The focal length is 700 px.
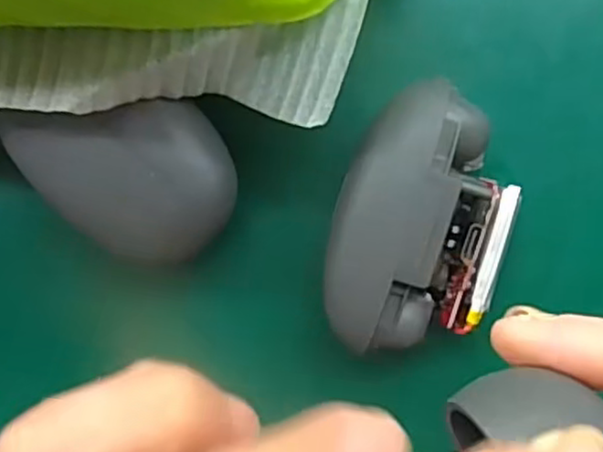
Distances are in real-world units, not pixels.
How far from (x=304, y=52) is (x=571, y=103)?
0.07m

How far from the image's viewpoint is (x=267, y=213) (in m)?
0.18

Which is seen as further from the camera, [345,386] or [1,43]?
[345,386]

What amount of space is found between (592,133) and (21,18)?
14.1cm

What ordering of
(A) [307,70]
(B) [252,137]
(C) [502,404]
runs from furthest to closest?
(B) [252,137] > (A) [307,70] > (C) [502,404]

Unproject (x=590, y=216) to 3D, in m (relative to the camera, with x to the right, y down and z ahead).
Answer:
(0.073, -0.003, 0.173)

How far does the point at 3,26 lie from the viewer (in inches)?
6.40

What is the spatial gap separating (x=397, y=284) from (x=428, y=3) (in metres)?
0.07

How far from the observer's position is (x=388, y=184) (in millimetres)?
157

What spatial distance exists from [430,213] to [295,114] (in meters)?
0.04

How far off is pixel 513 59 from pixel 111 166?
103mm

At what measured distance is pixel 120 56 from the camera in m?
0.16

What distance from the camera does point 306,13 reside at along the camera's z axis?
0.494ft

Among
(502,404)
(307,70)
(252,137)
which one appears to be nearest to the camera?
(502,404)

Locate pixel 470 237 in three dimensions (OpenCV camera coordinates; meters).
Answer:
(0.038, 0.002, 0.158)

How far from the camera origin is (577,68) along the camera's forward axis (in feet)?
0.56

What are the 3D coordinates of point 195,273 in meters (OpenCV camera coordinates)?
(-0.027, 0.012, 0.182)

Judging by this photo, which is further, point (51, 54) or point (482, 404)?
point (51, 54)

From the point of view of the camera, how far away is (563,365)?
0.13 meters

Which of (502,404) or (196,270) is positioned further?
(196,270)

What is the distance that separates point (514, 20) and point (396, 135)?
47mm

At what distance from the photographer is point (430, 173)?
155mm

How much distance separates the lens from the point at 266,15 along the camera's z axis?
0.15 meters
